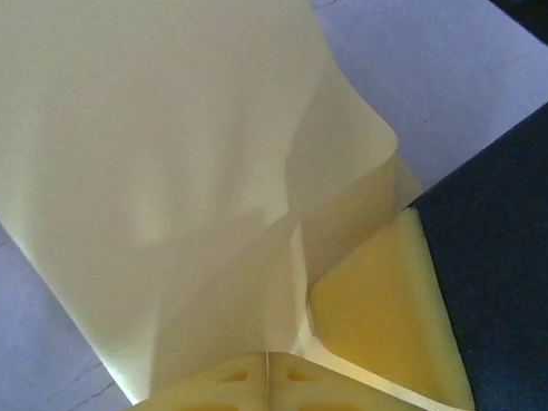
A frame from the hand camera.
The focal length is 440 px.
Distance from camera to the point at x=201, y=273 minus distance to the point at x=536, y=149: what is it (cm)? Number only.
3.0
How much distance separates the camera from the point at x=472, y=351 (cm)? Number only.
7.0
Tell me how far into the scene the point at x=489, y=410 sits, measured from the camera. Use cm. Number only.
6.9
What's the distance from my viewpoint to the point at x=77, y=256 (cm)? Number only.
8.6
how far is it the point at x=489, y=410 to the point at x=472, y=351
Use cm. Number only.
0.9
How far into the scene is the point at x=166, y=235, counting from the camera (cm)? Number only.
9.5
The point at x=186, y=60 is how far from the camera (cm)? Number only.
10.9
